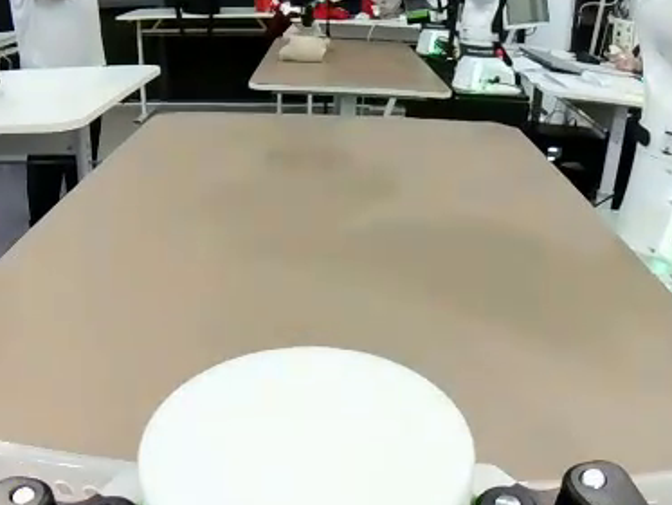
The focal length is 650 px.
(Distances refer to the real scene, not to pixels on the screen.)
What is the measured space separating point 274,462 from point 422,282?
441mm

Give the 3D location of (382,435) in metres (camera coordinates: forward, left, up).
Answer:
(0.101, -0.008, -0.029)

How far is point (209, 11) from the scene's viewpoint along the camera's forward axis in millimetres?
4314

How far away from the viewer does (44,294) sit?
18.80 inches

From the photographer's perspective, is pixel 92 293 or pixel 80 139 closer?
pixel 92 293

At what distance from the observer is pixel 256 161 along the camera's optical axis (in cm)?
80.1

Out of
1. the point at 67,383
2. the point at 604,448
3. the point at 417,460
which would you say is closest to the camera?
the point at 417,460

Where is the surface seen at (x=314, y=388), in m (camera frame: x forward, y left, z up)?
(0.113, 0.004, -0.024)

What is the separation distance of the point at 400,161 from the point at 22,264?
0.487 metres

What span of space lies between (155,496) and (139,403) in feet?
0.974

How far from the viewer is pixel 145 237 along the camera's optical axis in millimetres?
586

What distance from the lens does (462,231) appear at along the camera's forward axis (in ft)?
2.061

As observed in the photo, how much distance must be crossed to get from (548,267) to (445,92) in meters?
1.398

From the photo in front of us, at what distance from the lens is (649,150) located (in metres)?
0.853

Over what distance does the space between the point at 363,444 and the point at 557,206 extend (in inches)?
25.95

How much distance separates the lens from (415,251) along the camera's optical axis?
583 mm

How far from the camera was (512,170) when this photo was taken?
0.814 meters

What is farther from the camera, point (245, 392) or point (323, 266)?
point (323, 266)

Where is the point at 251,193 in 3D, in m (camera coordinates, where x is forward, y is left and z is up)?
(0.703, 0.092, 0.064)

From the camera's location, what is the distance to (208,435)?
0.103 meters

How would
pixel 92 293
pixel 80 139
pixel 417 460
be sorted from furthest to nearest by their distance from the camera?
pixel 80 139, pixel 92 293, pixel 417 460

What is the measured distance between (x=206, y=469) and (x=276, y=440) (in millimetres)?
12

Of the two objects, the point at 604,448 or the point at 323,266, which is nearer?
the point at 604,448
